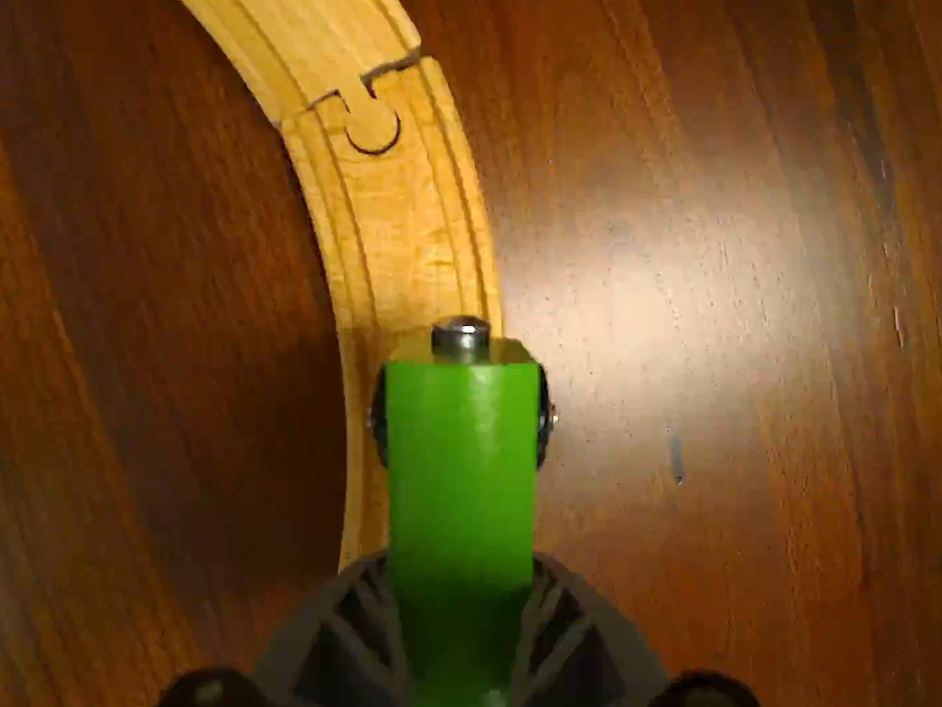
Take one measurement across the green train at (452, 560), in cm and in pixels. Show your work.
True span ≈ 2.3 cm
Edges: (389, 566), (533, 554)
Apparent span = √((533 - 389)² + (566 - 554)²) = 144 px
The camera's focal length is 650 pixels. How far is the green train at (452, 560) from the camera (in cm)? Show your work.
Depth = focal length × true span / apparent span = 650 × 2.3 / 144 = 10.4 cm
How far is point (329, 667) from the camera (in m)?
0.087
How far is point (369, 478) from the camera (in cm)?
15.8
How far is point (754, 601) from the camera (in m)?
0.183
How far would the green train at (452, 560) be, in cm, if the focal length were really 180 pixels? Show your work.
Depth = focal length × true span / apparent span = 180 × 2.3 / 144 = 2.9 cm
